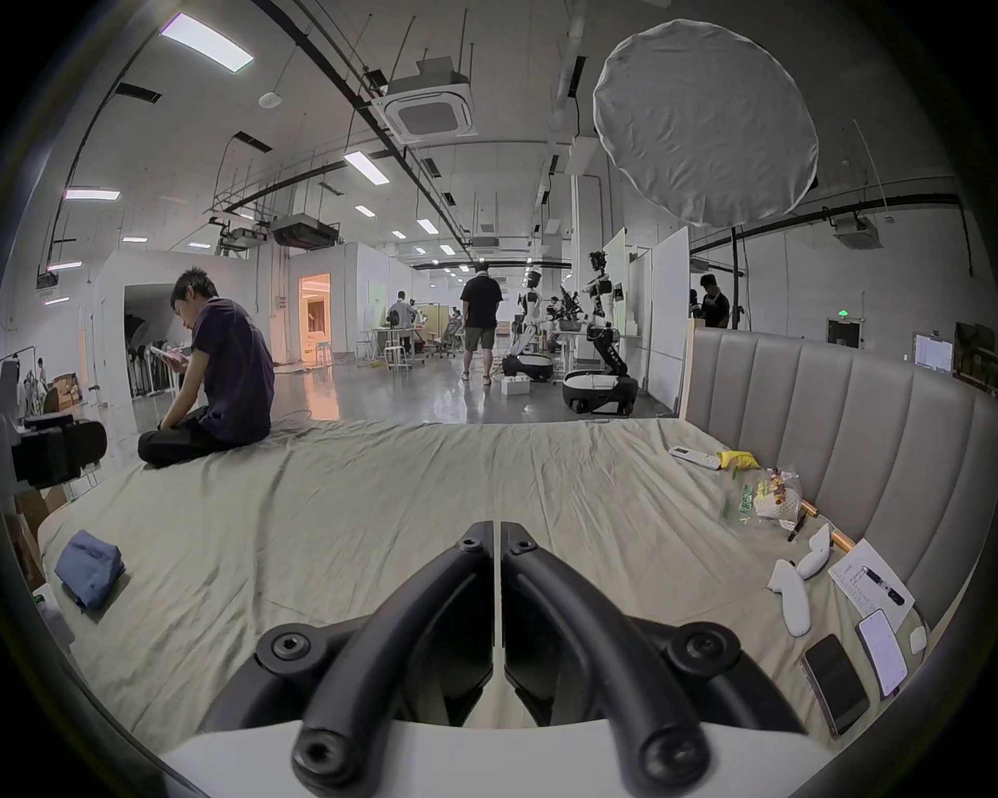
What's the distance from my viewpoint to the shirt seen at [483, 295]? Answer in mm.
3860 mm.
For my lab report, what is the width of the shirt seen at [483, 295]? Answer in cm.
52.7 cm.
